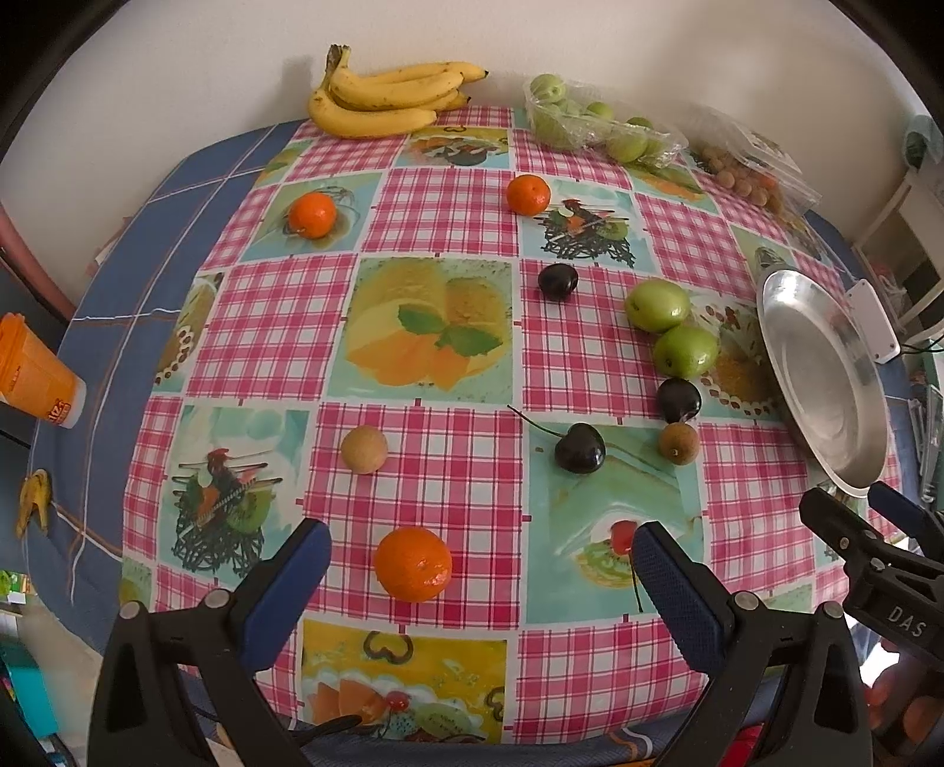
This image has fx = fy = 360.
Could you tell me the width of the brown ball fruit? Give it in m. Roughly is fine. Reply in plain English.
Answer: About 0.03m.
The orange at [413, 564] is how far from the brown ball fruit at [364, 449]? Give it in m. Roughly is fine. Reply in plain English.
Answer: Looks like 0.06m.
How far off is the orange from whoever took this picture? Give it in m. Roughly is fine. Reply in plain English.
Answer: That's 0.15m.
